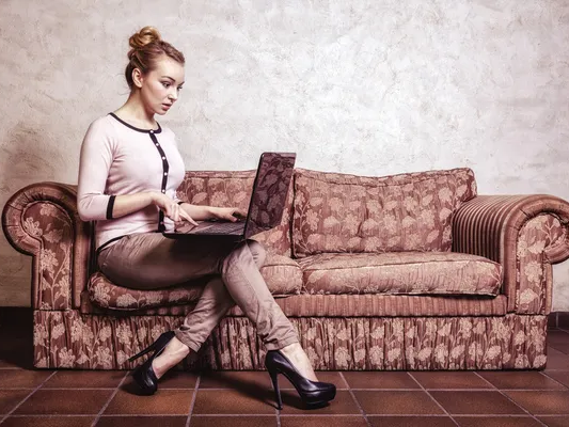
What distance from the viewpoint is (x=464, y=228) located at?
2.62 meters

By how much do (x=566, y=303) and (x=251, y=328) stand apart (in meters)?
1.95

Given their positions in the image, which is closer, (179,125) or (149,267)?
(149,267)

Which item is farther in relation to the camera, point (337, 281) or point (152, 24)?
point (152, 24)

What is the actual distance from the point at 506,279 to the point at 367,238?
69 cm

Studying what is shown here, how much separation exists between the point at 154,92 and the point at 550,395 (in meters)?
1.75

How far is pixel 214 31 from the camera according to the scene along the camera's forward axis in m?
3.07

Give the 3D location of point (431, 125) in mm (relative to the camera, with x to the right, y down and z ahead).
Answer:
(814, -487, 3148)

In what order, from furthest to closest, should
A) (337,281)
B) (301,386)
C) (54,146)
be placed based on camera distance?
(54,146) > (337,281) > (301,386)

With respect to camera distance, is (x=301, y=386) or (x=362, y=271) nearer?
(x=301, y=386)

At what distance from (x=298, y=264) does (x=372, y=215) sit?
1.91 ft

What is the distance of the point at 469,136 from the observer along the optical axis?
3.15m

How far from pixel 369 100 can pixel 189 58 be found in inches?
39.5

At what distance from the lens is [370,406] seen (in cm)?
184

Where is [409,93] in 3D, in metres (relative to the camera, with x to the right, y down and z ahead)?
(0.69, -0.66, 3.14)

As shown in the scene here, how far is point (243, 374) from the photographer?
218 centimetres

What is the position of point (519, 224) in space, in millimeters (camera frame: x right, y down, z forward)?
(927, 44, 2243)

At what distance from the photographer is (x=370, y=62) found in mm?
3124

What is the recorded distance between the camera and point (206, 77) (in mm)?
3083

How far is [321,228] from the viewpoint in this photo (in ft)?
8.99

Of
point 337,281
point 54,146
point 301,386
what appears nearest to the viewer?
point 301,386

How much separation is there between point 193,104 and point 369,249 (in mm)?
1232

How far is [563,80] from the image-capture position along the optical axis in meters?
3.15
